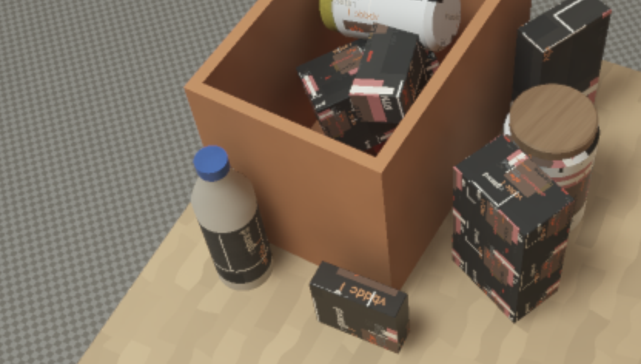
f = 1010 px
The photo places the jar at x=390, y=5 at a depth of 96 cm.
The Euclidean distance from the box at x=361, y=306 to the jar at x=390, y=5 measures 28 cm.
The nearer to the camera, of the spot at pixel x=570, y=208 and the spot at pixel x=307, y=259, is the spot at pixel x=570, y=208.
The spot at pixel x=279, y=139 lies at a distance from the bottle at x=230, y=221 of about 10 cm.
